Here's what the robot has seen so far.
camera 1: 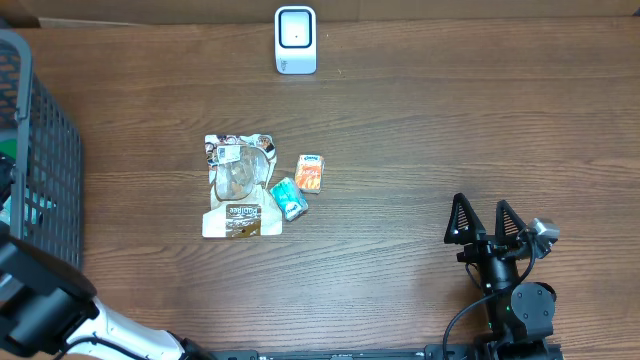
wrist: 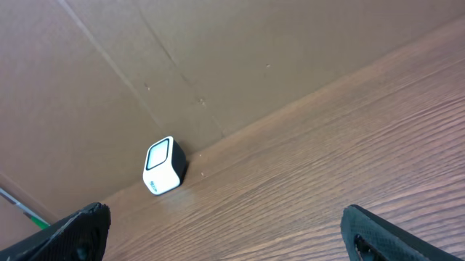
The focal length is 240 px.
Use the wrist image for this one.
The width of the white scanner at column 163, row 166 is 11.8 cm.
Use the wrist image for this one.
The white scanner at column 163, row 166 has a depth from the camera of 56.0 cm.
